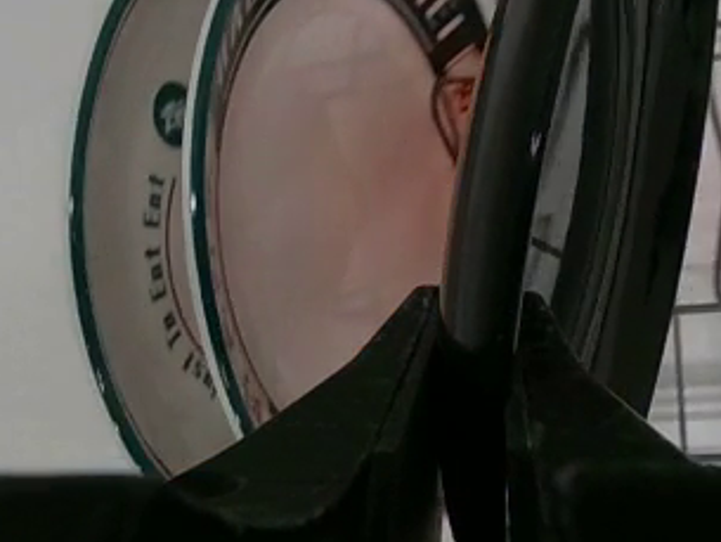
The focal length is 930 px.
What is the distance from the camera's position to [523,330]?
119mm

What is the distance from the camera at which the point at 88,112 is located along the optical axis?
22.1 centimetres

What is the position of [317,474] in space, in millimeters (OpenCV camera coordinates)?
(-3, 17, 79)

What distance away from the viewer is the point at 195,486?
0.076 meters

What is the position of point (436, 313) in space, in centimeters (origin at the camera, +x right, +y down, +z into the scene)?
(1.1, 0.6, 12.7)

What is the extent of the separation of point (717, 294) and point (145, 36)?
0.247 meters

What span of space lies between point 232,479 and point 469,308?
0.146 ft

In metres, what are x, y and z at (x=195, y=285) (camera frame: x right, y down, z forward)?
(-0.035, 0.003, 0.211)

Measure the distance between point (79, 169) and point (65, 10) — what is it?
23.8 cm

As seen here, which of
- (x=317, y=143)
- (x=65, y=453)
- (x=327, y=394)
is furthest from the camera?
(x=65, y=453)

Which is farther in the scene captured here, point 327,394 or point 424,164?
point 424,164

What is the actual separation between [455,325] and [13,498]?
8.2 cm

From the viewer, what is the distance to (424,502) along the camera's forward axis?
9.6 centimetres

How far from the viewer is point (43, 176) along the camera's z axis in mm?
444

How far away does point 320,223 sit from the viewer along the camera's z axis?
27.7 centimetres

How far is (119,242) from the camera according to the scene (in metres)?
0.234

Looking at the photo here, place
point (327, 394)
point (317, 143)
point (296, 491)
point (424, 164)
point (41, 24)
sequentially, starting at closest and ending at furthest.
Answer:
1. point (296, 491)
2. point (327, 394)
3. point (317, 143)
4. point (424, 164)
5. point (41, 24)

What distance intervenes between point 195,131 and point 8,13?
0.272 metres

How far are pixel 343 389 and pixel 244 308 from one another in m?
0.142

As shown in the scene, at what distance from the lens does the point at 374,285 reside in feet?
0.974

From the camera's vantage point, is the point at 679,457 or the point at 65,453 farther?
the point at 65,453

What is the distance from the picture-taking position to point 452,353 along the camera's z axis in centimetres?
11.5

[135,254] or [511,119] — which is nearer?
[511,119]
